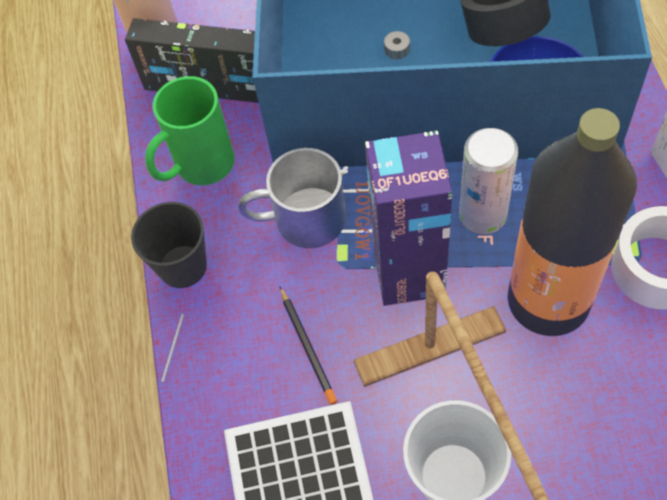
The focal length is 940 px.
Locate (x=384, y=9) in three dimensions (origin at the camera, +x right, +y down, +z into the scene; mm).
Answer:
(66, -310, 1208)

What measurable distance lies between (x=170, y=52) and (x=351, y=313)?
378 mm

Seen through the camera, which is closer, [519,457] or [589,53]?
[519,457]

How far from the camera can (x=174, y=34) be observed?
3.589 feet

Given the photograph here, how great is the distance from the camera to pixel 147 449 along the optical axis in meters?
1.754

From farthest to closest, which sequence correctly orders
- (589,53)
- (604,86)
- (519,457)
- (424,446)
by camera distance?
(589,53)
(604,86)
(424,446)
(519,457)

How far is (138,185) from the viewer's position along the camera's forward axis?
111.0 cm

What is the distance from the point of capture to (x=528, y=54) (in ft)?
3.714

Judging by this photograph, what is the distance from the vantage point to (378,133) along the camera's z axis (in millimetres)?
1042

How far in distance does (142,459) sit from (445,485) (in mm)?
1030

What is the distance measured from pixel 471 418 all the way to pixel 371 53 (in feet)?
1.771

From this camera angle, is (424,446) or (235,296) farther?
(235,296)

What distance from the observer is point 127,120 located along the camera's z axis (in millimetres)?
1158

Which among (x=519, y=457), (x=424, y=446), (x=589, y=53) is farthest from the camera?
(x=589, y=53)

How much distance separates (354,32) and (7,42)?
1.374 meters

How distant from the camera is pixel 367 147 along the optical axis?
2.805 feet

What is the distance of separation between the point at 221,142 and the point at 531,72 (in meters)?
0.350

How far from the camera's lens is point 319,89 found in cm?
97.3

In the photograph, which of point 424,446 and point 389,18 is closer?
point 424,446

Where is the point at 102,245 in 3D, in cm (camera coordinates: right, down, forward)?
(-48.8, -1.0, 197.6)

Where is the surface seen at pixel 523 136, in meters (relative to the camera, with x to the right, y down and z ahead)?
(0.212, -0.127, 1.046)

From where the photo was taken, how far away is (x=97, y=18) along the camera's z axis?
2.289m

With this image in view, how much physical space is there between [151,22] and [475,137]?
1.386ft
